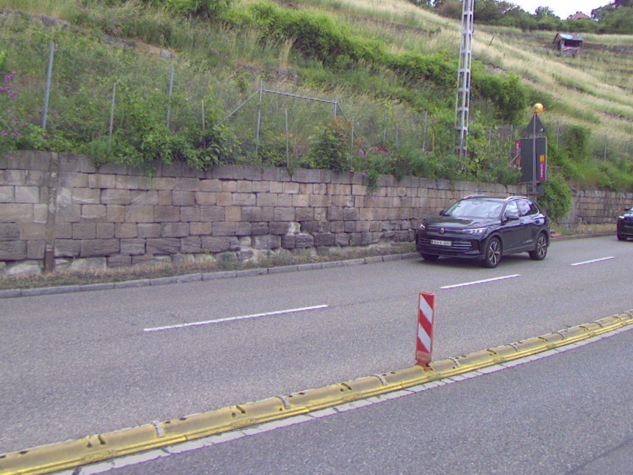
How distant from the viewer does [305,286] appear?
388 inches

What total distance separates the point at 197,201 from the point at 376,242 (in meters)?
5.63

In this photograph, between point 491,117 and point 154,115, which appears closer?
point 154,115

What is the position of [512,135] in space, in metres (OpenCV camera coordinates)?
(7.47, -3.79, 22.58)

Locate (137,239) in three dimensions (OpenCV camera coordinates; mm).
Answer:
(-3390, 51, 10328)

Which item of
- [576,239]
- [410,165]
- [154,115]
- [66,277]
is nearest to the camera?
[66,277]

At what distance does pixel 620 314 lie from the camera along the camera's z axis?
27.5 feet

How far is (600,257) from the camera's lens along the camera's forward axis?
15.8m

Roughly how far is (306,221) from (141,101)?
15.6ft

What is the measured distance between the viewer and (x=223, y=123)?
13.1 metres

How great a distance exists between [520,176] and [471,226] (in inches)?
363

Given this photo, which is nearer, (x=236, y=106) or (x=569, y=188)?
(x=236, y=106)

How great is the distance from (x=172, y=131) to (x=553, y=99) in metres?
31.1

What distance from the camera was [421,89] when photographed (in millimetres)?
25067

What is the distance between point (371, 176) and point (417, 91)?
11.8 m

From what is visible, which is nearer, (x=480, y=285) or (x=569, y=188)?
(x=480, y=285)

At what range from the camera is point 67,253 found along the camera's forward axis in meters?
9.64

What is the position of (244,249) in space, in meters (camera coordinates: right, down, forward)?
(-1.58, 0.25, 12.01)

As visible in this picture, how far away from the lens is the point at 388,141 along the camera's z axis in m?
17.1

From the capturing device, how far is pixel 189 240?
437 inches

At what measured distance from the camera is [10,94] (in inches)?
342

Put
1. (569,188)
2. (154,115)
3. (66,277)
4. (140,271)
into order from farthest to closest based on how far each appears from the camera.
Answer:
(569,188), (154,115), (140,271), (66,277)

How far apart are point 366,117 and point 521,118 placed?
9.94 metres
